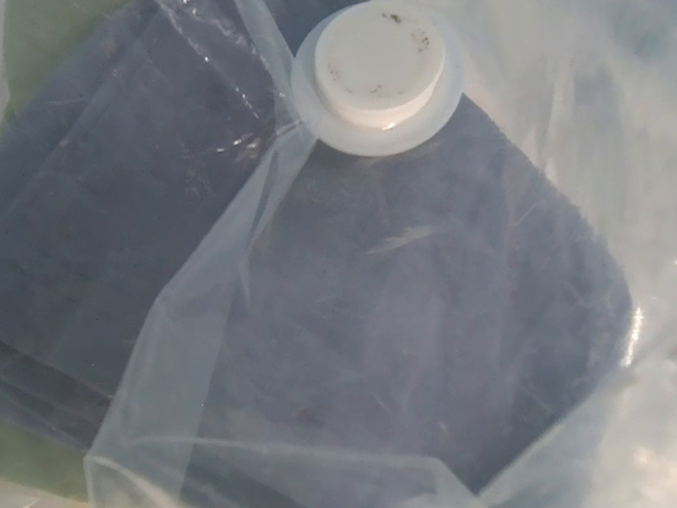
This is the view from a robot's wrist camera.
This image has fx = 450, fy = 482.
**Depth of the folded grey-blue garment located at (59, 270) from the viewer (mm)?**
142 mm

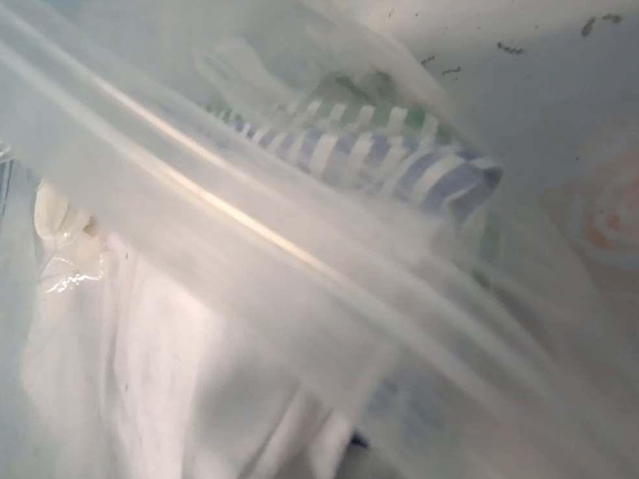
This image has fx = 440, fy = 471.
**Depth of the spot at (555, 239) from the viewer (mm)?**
152 mm

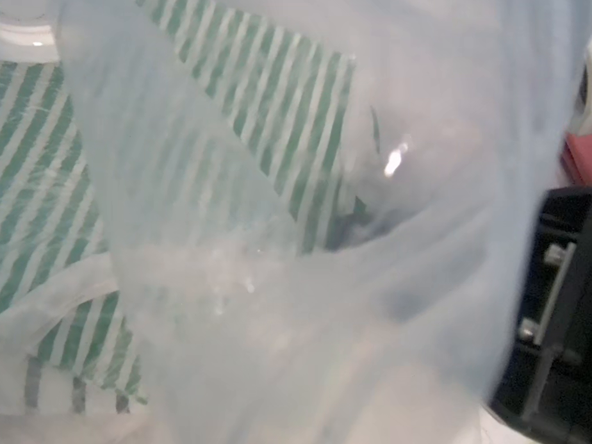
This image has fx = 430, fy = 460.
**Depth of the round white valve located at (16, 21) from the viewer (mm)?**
223 mm

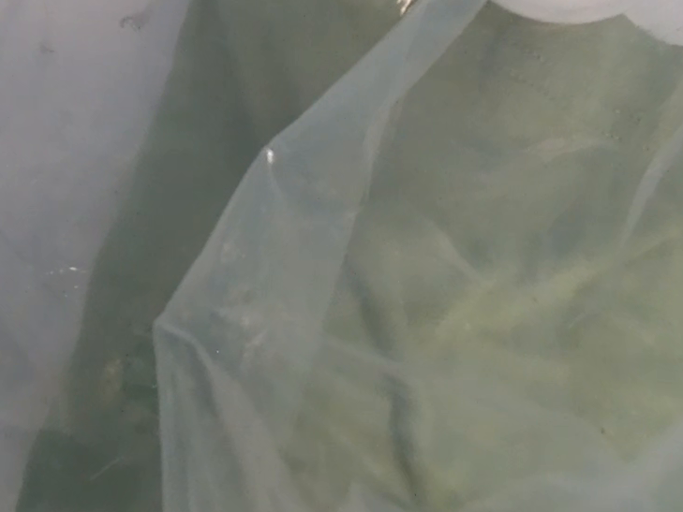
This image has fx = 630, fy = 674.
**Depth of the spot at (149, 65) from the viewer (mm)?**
158 mm

